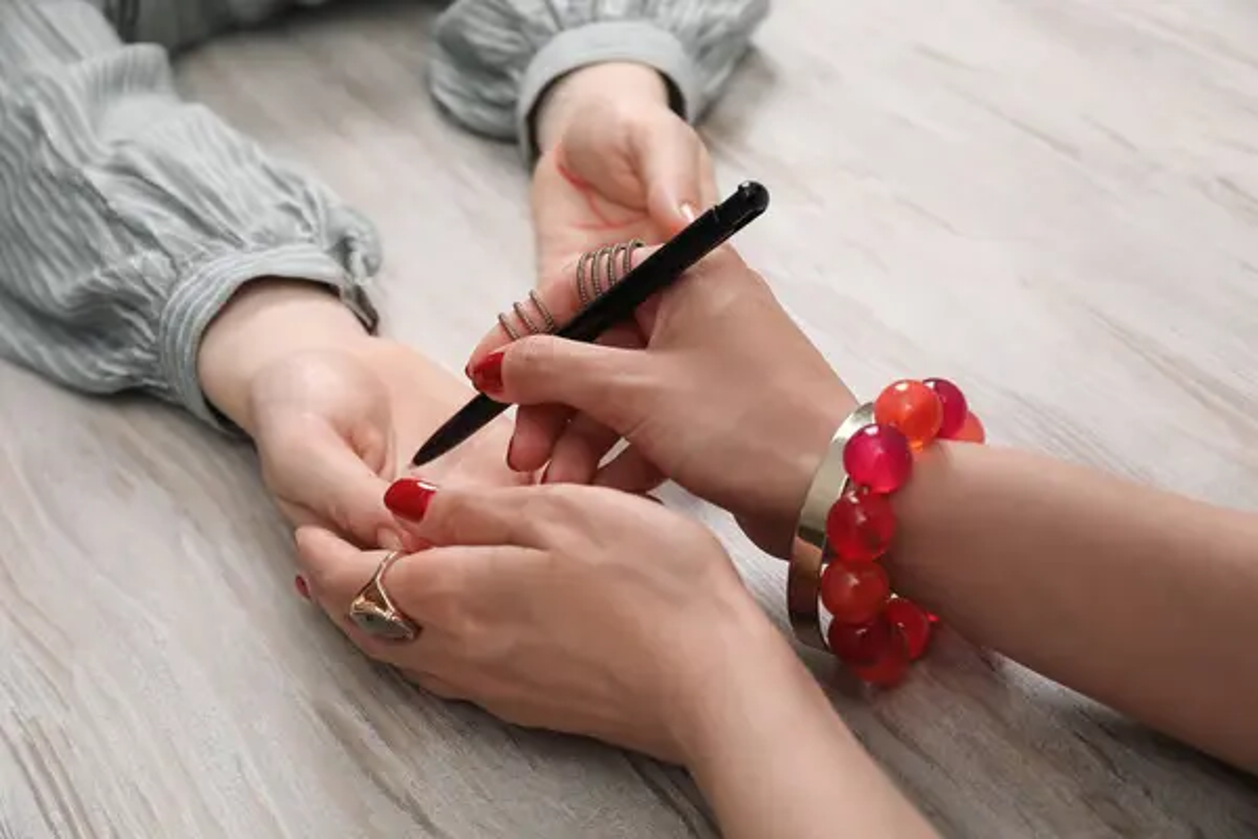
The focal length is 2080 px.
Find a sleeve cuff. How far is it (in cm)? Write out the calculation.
Position in the image: (221, 290)
Opposite edges: (160, 351), (363, 261)
Span in the image = √((363 - 160)² + (351 - 261)²) = 222 px
Real span ≈ 7.9 cm
Depth = focal length × real span / span in the image = 2080 × 7.9 / 222 = 74.0 cm
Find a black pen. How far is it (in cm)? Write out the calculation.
Position in the image: (621, 303)
Opposite edges: (411, 462), (764, 189)
Span in the image = √((764 - 411)² + (462 - 189)²) = 446 px
Real span ≈ 13.2 cm
Depth = focal length × real span / span in the image = 2080 × 13.2 / 446 = 61.6 cm
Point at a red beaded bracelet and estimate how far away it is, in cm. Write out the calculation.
Position in the image: (873, 529)
Opposite edges: (856, 674), (913, 380)
Span in the image = √((913 - 856)² + (674 - 380)²) = 299 px
Real span ≈ 8.6 cm
Depth = focal length × real span / span in the image = 2080 × 8.6 / 299 = 59.8 cm
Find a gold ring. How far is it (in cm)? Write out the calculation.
Position in the image: (382, 609)
Opposite edges: (380, 561), (391, 640)
Span in the image = √((391 - 380)² + (640 - 561)²) = 80 px
Real span ≈ 2.4 cm
Depth = focal length × real span / span in the image = 2080 × 2.4 / 80 = 62.4 cm
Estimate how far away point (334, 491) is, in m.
0.653
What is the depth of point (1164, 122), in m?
0.829
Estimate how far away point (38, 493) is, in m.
0.702
